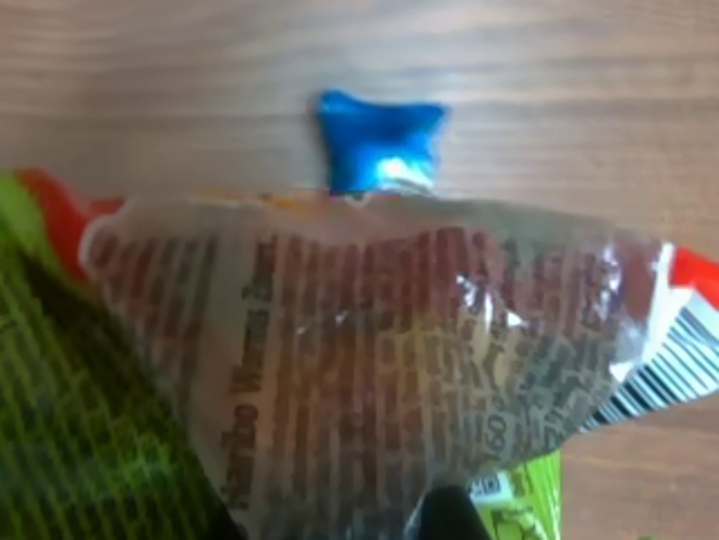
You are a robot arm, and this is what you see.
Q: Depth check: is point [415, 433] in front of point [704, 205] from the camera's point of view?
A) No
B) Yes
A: B
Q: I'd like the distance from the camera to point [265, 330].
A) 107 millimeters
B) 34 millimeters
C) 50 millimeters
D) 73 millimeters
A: D
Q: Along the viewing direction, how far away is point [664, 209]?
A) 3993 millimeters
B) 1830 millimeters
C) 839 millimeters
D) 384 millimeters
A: D
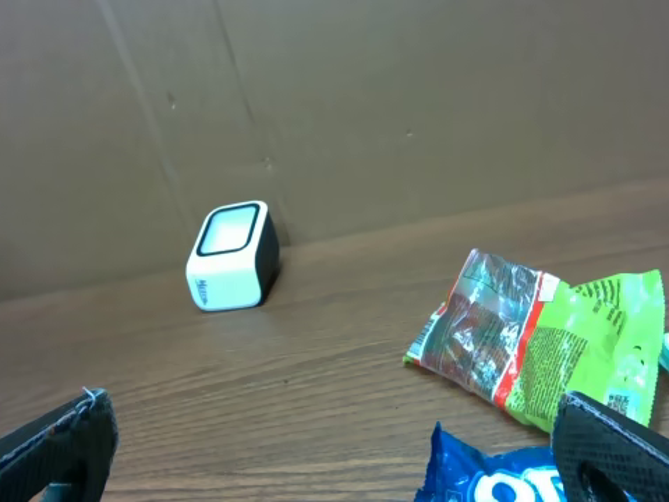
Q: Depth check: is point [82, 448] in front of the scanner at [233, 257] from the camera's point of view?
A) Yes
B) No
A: A
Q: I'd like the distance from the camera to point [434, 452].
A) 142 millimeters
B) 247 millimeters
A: B
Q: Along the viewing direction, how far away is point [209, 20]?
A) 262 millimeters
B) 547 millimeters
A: B
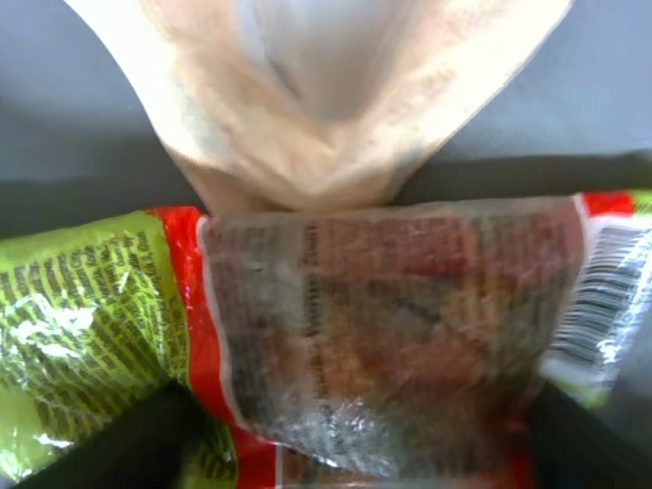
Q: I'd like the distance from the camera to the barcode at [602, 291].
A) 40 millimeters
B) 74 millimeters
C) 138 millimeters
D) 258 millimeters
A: B
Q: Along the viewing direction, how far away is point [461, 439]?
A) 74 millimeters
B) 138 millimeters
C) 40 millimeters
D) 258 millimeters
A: A
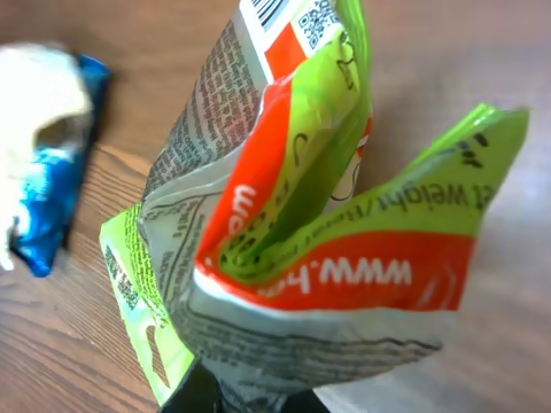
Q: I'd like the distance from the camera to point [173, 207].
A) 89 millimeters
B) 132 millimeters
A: A
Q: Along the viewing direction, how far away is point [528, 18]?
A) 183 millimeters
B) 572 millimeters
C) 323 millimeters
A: A
